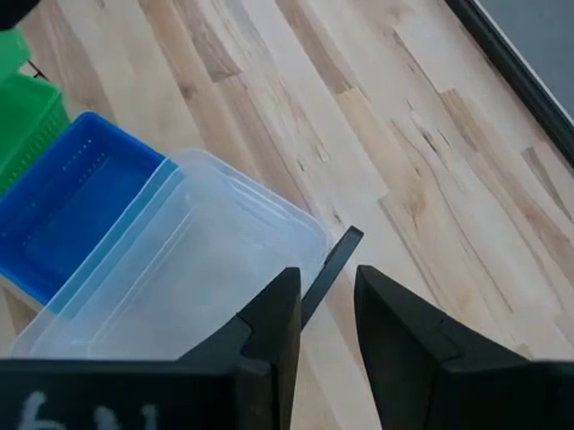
Question: Estimate how far point (152, 206) lies from point (99, 222) in the physical scene. (in centimeters)
Answer: 11.1 cm

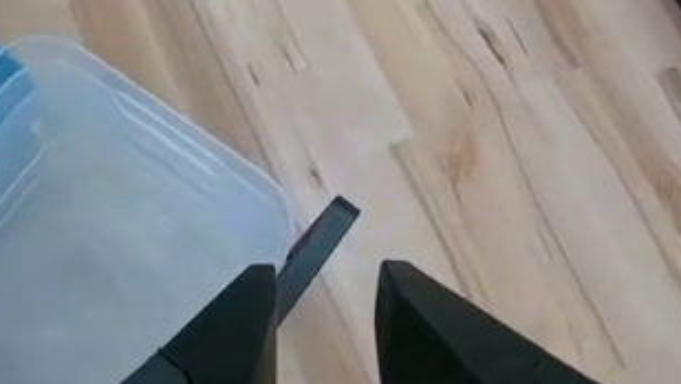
Question: Estimate how far point (360, 367) lies from point (428, 3) in the physical scene. (in centimeters)
Answer: 25.4 cm

